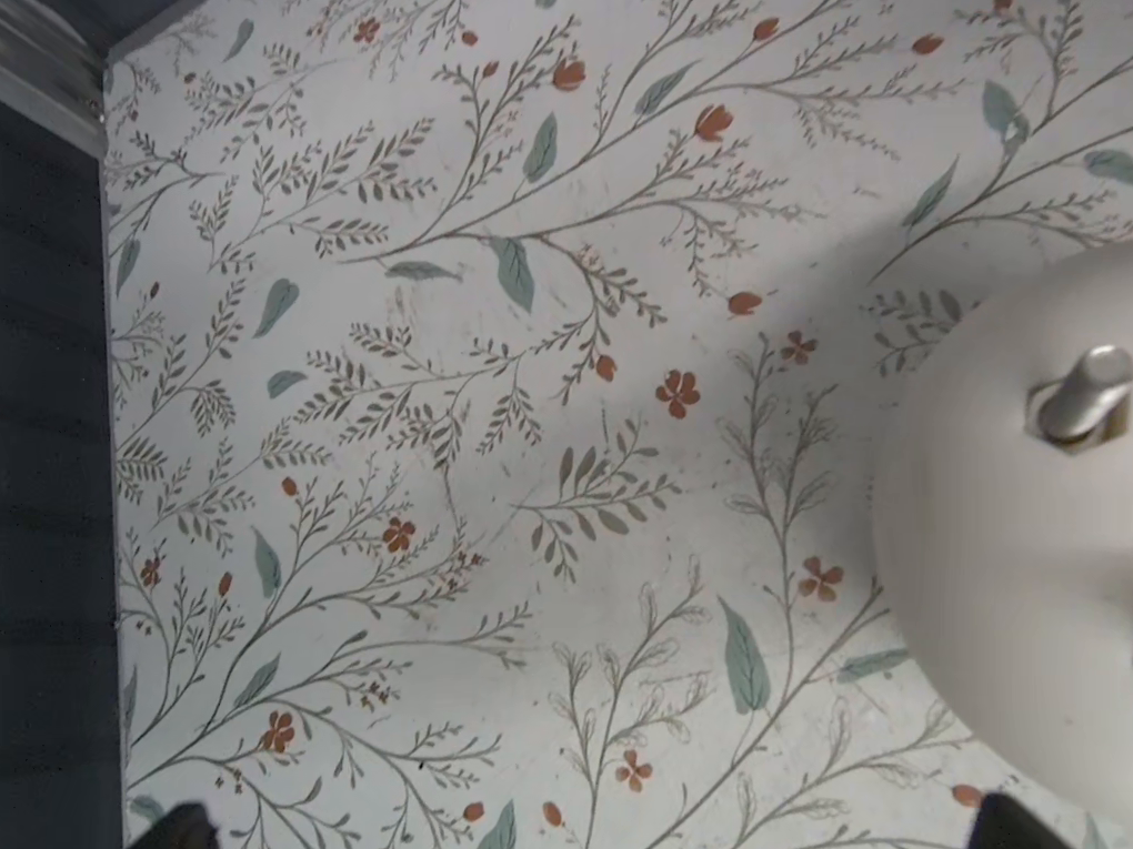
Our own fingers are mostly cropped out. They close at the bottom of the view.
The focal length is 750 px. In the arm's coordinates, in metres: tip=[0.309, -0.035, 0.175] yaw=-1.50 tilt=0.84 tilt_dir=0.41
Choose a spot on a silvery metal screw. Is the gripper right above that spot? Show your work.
Silvery metal screw: at (1093, 392)
Where the gripper would land: (756, 739)
Error right in the image ≈ 0.073 m
Error up in the image ≈ 0.057 m
Image right, in the arm's axes = (cos(yaw), sin(yaw)) = (cos(-1.50), sin(-1.50)) = (0.071, -0.997)
Image up, in the arm's axes = (-sin(yaw), cos(yaw)) = (0.997, 0.071)
Move = error right × image right + error up × image up = 0.073 × (0.071, -0.997) + 0.057 × (0.997, 0.071) = (0.062, -0.069) m
New position = tip + move = (0.309, -0.035) + (0.062, -0.069) = (0.371, -0.104) m
Length of the move = √(0.062² + (-0.069)²) = 0.093 m
Lined up (within 0.02 m)? 0.093 ≥ 0.02, so no
